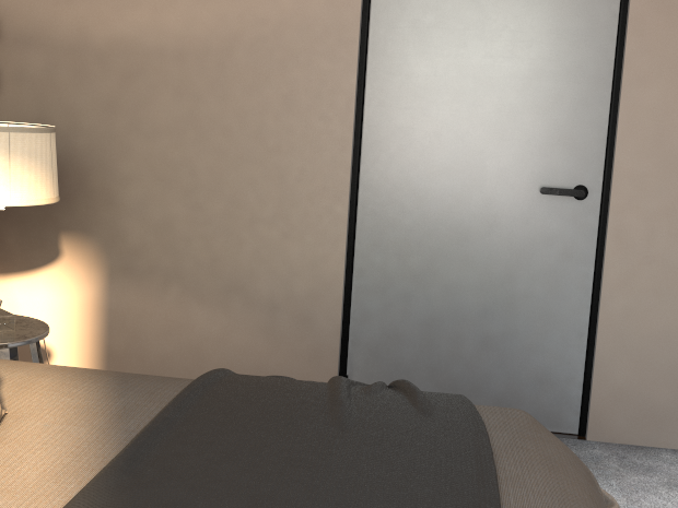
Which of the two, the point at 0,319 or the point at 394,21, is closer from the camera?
the point at 0,319

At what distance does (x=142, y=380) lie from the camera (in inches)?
82.0

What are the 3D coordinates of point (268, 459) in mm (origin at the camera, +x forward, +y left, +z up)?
(1588, 115, -337)

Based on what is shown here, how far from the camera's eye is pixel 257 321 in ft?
12.7

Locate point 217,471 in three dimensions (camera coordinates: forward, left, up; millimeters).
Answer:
(1521, 191, -341)

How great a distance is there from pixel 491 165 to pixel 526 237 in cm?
31

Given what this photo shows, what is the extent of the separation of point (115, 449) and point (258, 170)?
7.37ft

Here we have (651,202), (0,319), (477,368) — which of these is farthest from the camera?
(477,368)

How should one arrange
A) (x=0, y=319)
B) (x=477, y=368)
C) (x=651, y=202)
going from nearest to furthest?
1. (x=0, y=319)
2. (x=651, y=202)
3. (x=477, y=368)

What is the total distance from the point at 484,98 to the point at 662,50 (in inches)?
26.5

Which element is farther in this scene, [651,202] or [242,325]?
[242,325]

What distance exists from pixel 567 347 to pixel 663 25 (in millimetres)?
1278

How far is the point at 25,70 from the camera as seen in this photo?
3.88 meters

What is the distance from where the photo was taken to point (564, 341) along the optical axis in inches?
148

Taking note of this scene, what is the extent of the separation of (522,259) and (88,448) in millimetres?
2405

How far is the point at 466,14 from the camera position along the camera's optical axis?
3.64 metres

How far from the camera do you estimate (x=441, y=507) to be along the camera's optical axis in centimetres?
146

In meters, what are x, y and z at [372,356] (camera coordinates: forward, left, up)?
(3.88, -0.13, -0.41)

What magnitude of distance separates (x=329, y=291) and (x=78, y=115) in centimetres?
122

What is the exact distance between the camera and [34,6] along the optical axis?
12.6 ft

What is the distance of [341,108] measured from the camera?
371cm

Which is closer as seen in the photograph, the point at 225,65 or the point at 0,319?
the point at 0,319

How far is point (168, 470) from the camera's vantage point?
59.5 inches
